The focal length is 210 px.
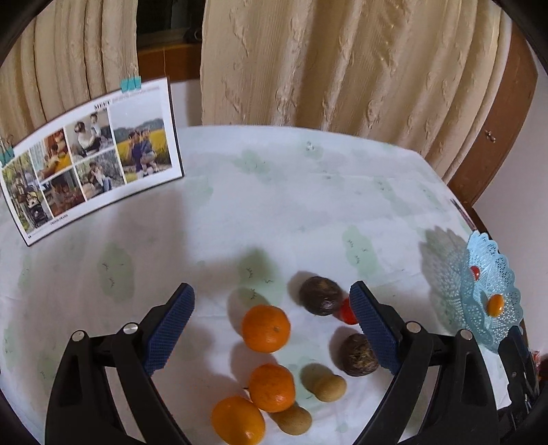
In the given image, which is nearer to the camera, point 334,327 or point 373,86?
point 334,327

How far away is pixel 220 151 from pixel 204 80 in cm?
25.2

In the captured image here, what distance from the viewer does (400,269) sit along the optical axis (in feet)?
0.732

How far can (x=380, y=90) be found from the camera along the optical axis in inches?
18.15

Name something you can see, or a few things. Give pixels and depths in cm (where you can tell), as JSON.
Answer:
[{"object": "pale green-patterned tablecloth", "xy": [274, 205], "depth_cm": 25.9}, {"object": "standing photo calendar", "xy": [92, 154]}, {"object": "small red tomato", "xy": [347, 312]}]

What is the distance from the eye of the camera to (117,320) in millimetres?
142

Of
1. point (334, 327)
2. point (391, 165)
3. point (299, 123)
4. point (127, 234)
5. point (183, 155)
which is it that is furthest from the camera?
point (299, 123)

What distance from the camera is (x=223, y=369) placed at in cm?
13.8

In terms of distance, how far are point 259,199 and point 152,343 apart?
217mm

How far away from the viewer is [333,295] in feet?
0.555

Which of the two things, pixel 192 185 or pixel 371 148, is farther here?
pixel 371 148

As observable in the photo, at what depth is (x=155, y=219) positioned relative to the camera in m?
0.221

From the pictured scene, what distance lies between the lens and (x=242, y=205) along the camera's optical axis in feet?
0.828

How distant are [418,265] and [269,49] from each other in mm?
532

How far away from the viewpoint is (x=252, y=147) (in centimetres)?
33.1

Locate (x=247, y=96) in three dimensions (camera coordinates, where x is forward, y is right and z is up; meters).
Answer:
(0.493, -0.066, 0.352)

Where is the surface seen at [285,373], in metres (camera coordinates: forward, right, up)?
(0.120, 0.009, -0.104)

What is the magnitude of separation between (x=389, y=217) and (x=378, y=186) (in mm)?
71
